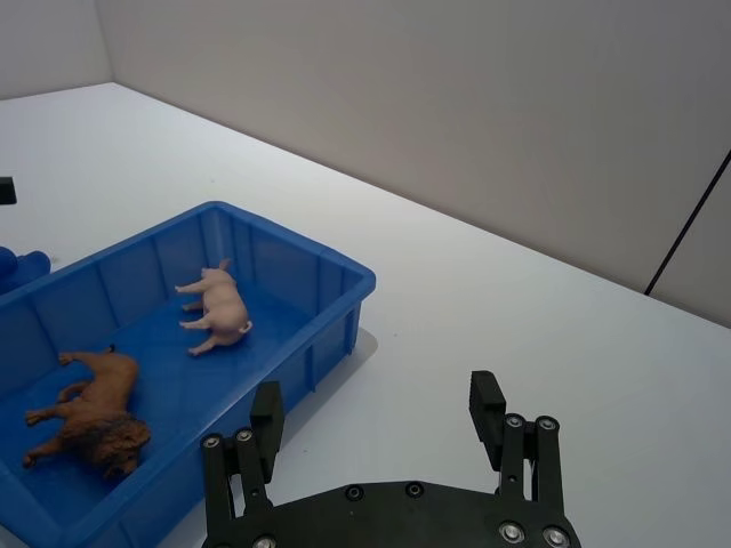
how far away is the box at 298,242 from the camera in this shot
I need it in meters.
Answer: It's 0.360 m away.
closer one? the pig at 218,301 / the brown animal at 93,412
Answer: The brown animal is in front.
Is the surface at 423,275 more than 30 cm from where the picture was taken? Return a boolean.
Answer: true
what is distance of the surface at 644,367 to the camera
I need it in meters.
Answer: About 0.374 m.
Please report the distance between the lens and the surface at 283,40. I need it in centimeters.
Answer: Somewhere near 58.8 cm.
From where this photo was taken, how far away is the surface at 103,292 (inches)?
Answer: The camera is 13.2 in from the surface at 103,292.
